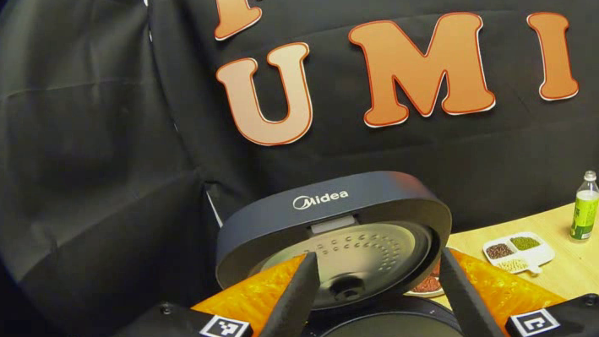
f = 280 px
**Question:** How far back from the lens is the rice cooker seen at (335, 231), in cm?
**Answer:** 19.5 cm, roughly.

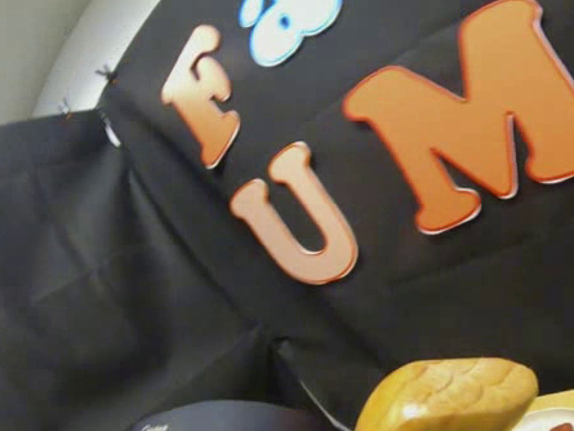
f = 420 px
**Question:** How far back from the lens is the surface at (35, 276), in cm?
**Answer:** 102.2 cm, roughly.

